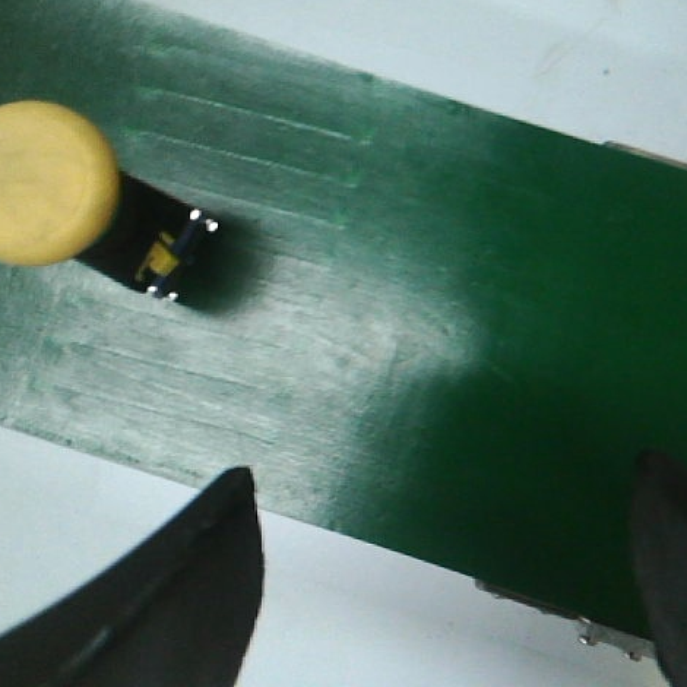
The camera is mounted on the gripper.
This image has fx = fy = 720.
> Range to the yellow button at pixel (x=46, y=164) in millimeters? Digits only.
138
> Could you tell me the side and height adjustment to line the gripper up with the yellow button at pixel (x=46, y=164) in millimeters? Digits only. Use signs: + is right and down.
[-78, -50]
